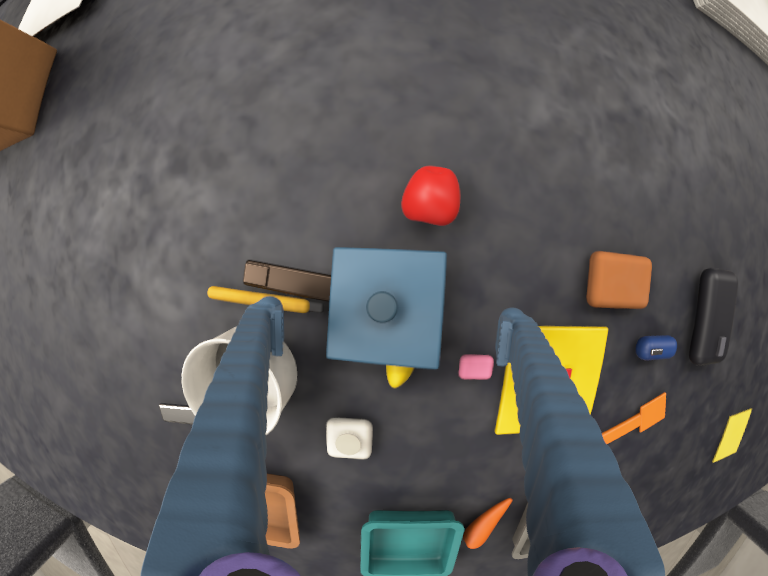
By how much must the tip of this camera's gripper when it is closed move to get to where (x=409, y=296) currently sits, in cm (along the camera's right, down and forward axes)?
(1.7, -2.8, 0.6)

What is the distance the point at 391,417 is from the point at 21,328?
647 millimetres

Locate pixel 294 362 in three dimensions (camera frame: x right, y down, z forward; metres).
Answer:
(-0.093, 0.077, 0.339)

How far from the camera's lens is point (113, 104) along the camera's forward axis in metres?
0.308

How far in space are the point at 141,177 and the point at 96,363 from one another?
10.49 inches

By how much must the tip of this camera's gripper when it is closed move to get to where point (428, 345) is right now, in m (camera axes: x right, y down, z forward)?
(0.034, 0.016, 0.001)

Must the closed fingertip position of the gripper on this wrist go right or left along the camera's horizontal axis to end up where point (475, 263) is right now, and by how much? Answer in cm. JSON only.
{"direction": "right", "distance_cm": 8.6}

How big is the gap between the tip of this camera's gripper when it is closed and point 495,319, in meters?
0.117

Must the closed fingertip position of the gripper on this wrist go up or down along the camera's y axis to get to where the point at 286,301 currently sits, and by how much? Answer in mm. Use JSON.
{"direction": "up", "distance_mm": 23}

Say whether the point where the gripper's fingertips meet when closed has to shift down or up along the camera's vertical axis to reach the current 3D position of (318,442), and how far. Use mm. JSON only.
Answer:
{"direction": "down", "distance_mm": 141}

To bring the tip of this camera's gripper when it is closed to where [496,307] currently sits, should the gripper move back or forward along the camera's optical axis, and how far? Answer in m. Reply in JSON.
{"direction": "forward", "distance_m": 0.037}

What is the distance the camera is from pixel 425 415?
0.353 m

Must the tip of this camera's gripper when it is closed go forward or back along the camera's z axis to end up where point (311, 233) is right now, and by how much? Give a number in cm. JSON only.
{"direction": "forward", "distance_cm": 2.9}

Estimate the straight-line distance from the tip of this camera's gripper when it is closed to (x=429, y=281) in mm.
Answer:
55

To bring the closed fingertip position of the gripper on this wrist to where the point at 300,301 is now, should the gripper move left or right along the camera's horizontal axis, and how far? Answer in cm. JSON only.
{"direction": "left", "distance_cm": 8.8}

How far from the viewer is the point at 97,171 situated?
0.319m

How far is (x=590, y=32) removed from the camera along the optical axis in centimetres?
29.6

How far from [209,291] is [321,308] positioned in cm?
12.3

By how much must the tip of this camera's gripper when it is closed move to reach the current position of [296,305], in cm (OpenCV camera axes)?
(-9.2, -1.9, 2.4)

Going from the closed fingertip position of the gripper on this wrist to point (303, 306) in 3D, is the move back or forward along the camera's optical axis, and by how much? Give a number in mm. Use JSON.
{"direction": "forward", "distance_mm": 25}
